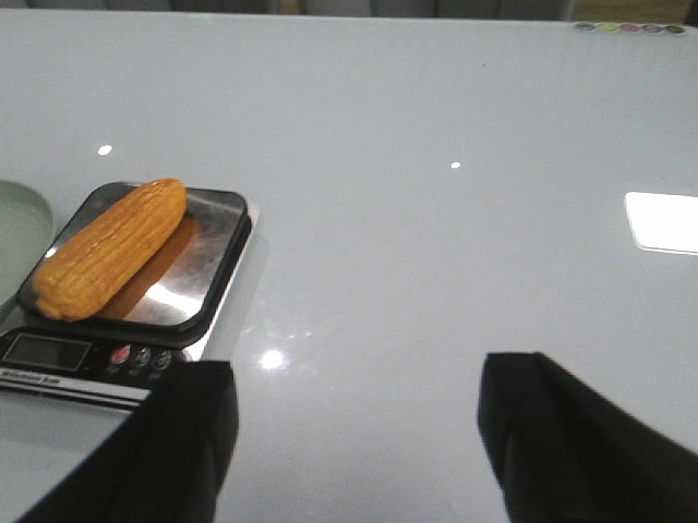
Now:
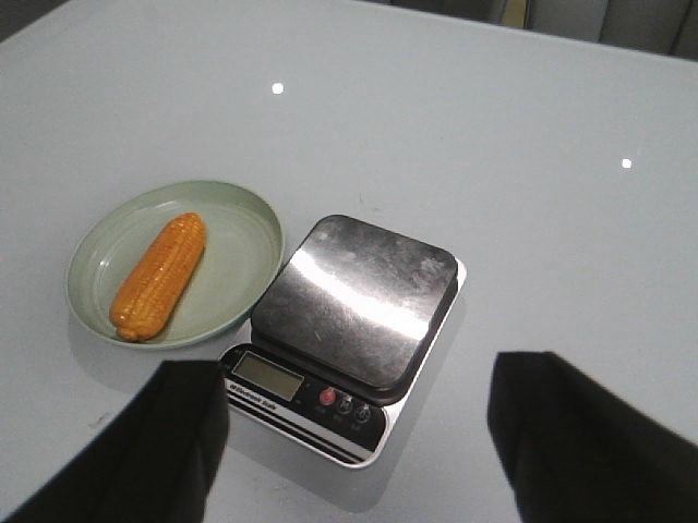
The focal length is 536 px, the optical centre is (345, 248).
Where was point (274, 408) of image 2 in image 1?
[57, 381]
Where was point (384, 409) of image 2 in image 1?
[185, 350]
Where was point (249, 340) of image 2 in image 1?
[21, 323]
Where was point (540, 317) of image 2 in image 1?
[338, 238]
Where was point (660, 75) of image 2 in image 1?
[416, 29]
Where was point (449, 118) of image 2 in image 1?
[233, 88]
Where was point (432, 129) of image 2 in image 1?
[216, 99]
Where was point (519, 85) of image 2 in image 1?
[296, 52]
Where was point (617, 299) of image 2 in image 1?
[404, 208]
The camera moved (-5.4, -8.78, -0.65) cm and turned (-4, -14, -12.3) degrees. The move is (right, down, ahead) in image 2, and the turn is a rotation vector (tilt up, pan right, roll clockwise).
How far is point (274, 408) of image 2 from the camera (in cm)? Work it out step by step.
In image 1: (57, 381)
Lens distortion: small
With the camera's turn undone = (57, 381) rotated by (4, 14, 12.3) degrees = (195, 287)
Disparity in y = 287 - 408 = -121 px
Pixels from centre = 287 - 248 = 39 px
Depth = (focal length · move down - pixels from centre · move ahead) / disparity = (536 · (-8.78) - 39 · (-0.65)) / (-121) = (-4706.08 - (-25.35)) / (-121) = -4680.73 / (-121) = 38.7 cm
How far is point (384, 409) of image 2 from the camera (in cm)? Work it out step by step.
In image 1: (185, 350)
Lens distortion: small
With the camera's turn undone = (185, 350) rotated by (4, 14, 12.3) degrees = (307, 287)
Disparity in y = 287 - 409 = -122 px
Pixels from centre = 287 - 248 = 39 px
Depth = (focal length · move down - pixels from centre · move ahead) / disparity = (536 · (-8.78) - 39 · (-0.65)) / (-122) = (-4706.08 - (-25.35)) / (-122) = -4680.73 / (-122) = 38.4 cm
